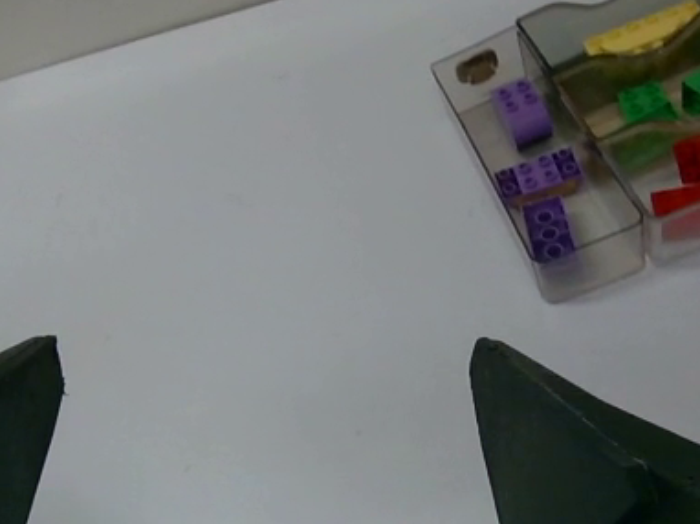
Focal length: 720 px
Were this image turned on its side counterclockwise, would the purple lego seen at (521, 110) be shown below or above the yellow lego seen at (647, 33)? below
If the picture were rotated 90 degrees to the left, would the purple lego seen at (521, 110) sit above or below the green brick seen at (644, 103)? below
